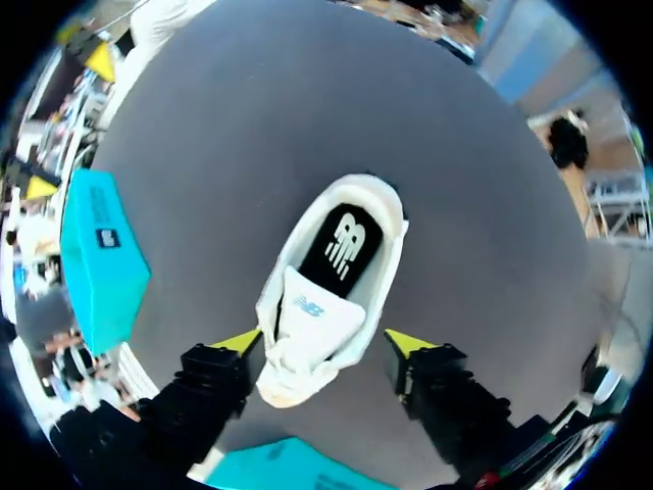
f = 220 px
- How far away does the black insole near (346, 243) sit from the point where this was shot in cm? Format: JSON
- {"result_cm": 20.4}
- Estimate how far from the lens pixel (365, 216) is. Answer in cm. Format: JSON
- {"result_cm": 19.6}
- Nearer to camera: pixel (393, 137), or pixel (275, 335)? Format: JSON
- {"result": "pixel (275, 335)"}
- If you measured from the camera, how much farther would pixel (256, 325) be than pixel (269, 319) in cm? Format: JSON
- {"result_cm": 11.1}
